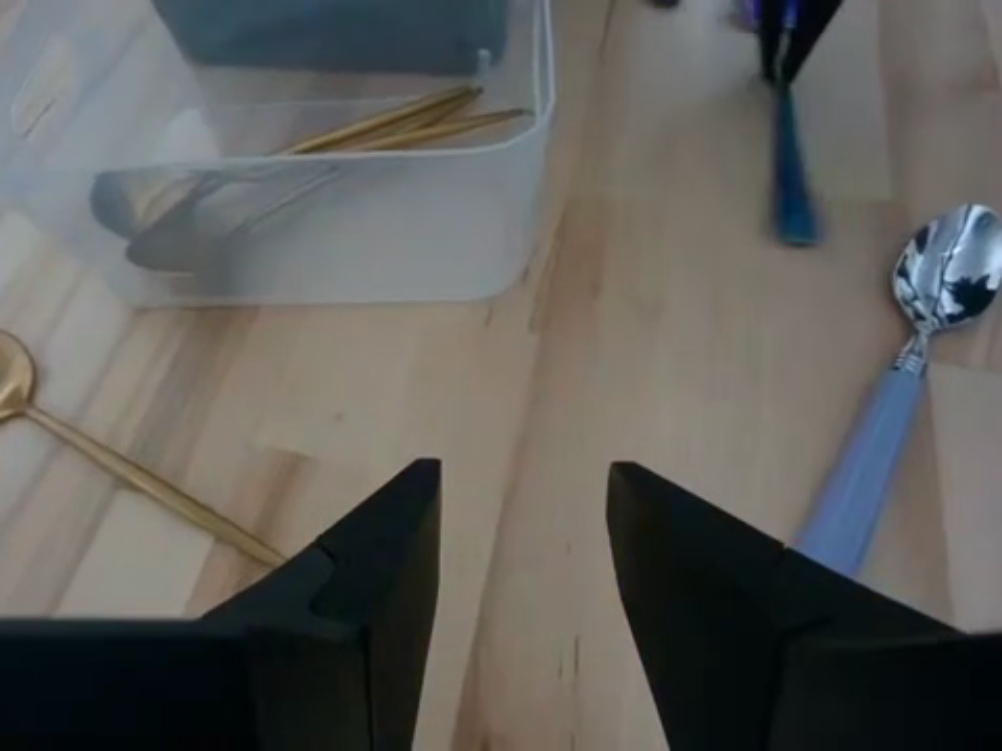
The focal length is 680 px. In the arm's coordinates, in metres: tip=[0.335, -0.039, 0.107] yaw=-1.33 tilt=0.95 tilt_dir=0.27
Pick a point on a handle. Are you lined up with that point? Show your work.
Handle: pixel (838, 530)
Going straight down, the gripper lands at: (526, 654)
Error right in the picture ≈ 0.098 m
Error up in the picture ≈ 0.034 m
Picture right, in the arm's axes = (cos(yaw), sin(yaw)) = (cos(-1.33), sin(-1.33)) = (0.238, -0.971)
Picture up, in the arm's axes = (-sin(yaw), cos(yaw)) = (0.971, 0.238)
Move = error right · picture right + error up · picture up = 0.098 · (0.238, -0.971) + 0.034 · (0.971, 0.238) = (0.056, -0.087) m
Goal = tip + move = (0.335, -0.039) + (0.056, -0.087) = (0.391, -0.126) m
Length of the move = √(0.056² + (-0.087)²) = 0.103 m
Lined up (within 0.02 m)? 0.103 ≥ 0.02, so no
